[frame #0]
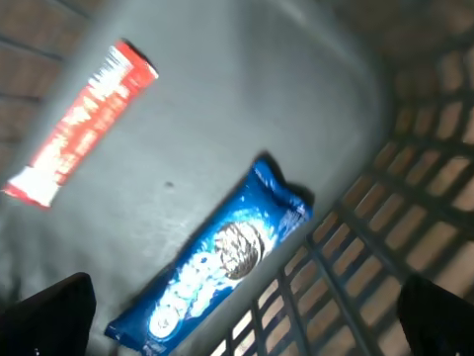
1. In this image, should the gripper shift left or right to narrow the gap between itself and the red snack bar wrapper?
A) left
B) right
A)
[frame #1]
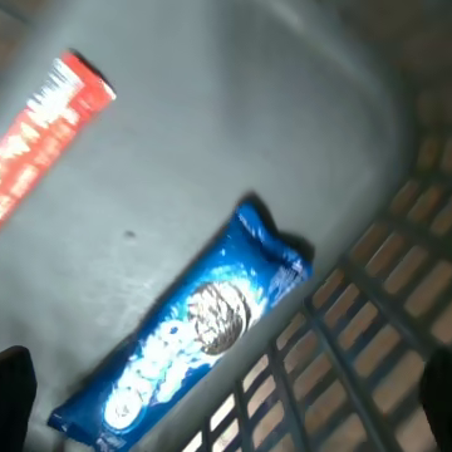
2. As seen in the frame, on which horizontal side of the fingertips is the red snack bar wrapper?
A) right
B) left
B)
